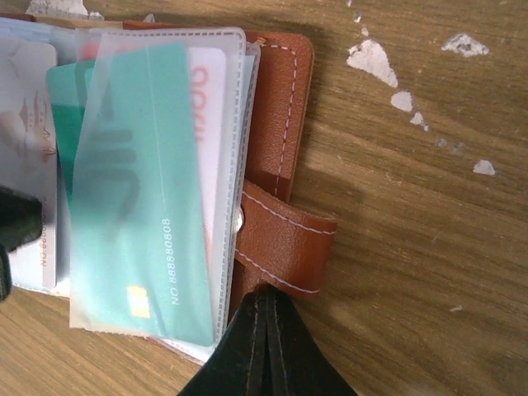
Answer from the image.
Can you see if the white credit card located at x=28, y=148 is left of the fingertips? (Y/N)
Y
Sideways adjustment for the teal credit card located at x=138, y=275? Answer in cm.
My estimate is 4.0 cm left.
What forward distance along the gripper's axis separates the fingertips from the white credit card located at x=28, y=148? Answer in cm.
Something like 3.4 cm.
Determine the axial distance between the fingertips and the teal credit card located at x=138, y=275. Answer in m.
Something like 0.007 m.
